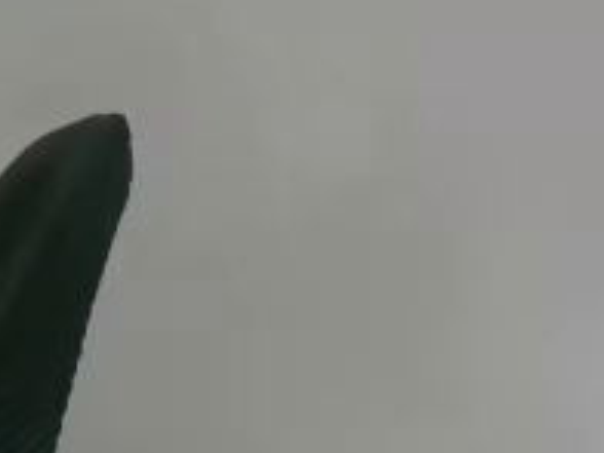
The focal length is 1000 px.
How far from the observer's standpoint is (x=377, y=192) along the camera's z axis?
0.300 meters

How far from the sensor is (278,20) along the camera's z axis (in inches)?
13.80

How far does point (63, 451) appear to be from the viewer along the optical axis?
255 mm

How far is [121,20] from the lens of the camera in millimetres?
354

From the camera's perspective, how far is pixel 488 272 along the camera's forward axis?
0.280 m

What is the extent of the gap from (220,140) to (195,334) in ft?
0.234

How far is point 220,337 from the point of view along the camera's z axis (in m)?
0.272

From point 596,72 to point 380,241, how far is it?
0.337 ft

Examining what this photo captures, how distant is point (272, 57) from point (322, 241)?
81 mm

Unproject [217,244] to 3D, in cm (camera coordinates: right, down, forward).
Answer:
(-2.3, 0.5, 29.1)

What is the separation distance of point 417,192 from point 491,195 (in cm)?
2.2

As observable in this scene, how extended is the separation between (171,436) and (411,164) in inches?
4.32

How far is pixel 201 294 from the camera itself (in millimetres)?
281

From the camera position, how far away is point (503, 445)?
0.810 feet

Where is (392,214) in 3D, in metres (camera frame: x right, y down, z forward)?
(0.028, -0.004, 0.294)

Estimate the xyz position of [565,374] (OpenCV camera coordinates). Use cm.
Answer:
(7.0, 3.9, 25.8)

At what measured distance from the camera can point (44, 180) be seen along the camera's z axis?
107mm
